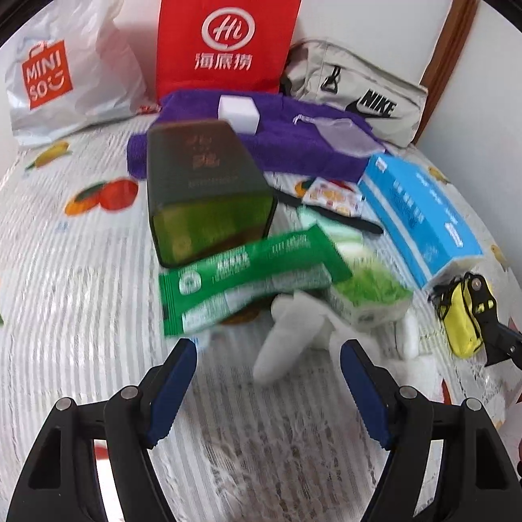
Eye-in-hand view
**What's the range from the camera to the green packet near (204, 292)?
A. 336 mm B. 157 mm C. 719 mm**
B

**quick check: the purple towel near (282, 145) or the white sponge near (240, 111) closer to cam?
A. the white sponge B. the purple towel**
B

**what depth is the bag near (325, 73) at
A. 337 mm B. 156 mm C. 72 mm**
A

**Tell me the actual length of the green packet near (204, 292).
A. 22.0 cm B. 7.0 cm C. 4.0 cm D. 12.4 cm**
D

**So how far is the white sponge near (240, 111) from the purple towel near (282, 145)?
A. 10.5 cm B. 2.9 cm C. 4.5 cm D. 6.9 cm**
A

